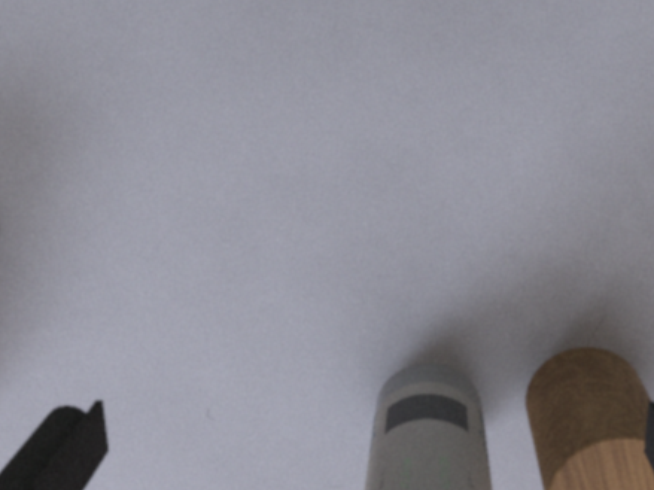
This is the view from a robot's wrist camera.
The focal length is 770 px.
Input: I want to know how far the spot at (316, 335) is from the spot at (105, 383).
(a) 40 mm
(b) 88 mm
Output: (b)
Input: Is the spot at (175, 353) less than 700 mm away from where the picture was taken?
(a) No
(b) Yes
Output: (b)
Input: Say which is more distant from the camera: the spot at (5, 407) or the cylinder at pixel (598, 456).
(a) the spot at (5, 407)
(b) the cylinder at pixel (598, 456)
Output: (a)
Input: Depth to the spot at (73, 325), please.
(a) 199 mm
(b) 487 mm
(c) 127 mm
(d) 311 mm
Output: (d)
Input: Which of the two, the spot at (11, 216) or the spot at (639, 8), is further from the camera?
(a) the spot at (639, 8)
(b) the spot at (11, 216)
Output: (b)
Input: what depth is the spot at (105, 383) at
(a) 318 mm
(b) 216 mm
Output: (a)
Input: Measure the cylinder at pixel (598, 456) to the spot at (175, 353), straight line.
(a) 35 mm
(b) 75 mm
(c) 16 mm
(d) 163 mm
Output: (d)
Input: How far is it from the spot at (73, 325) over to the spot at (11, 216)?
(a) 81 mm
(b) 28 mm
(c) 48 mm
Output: (c)
